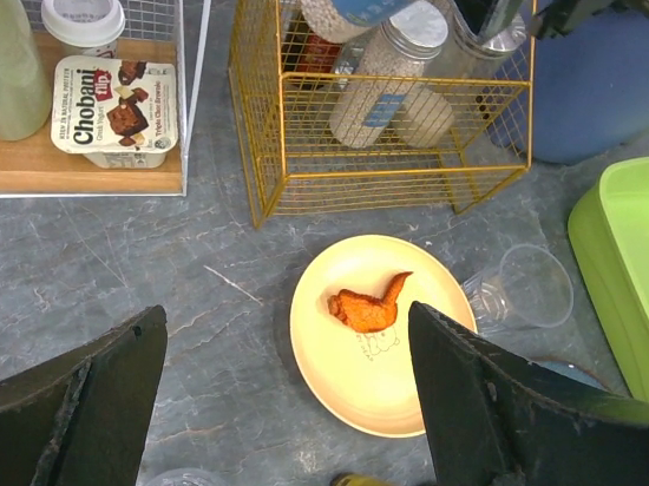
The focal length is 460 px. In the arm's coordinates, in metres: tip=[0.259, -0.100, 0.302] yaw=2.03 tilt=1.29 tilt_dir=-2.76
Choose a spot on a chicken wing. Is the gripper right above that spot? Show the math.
Chicken wing: at (366, 306)
Where the gripper would land: (206, 408)
Gap right in the image ≈ 0.146 m
Gap up in the image ≈ 0.095 m
Image right, in the arm's axes = (cos(yaw), sin(yaw)) = (cos(2.03), sin(2.03)) = (-0.443, 0.896)
Image up, in the arm's axes = (-sin(yaw), cos(yaw)) = (-0.896, -0.443)
Move = gap right · image right + gap up · image up = 0.146 · (-0.443, 0.896) + 0.095 · (-0.896, -0.443) = (-0.150, 0.089) m
New position = tip + move = (0.259, -0.100) + (-0.150, 0.089) = (0.109, -0.011) m
Length of the move = √((-0.150)² + 0.089²) = 0.174 m
Lined up (within 0.02 m)? 0.174 ≥ 0.02, so no
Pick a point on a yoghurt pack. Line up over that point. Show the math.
Yoghurt pack: at (115, 104)
Where the gripper would land: (206, 408)
Gap right in the image ≈ -0.108 m
Gap up in the image ≈ 0.263 m
Image right, in the arm's axes = (cos(yaw), sin(yaw)) = (cos(2.03), sin(2.03)) = (-0.443, 0.896)
Image up, in the arm's axes = (-sin(yaw), cos(yaw)) = (-0.896, -0.443)
Move = gap right · image right + gap up · image up = -0.108 · (-0.443, 0.896) + 0.263 · (-0.896, -0.443) = (-0.188, -0.213) m
New position = tip + move = (0.259, -0.100) + (-0.188, -0.213) = (0.071, -0.313) m
Length of the move = √((-0.188)² + (-0.213)²) = 0.284 m
Lined up before the move (within 0.02 m)? 0.284 ≥ 0.02, so no
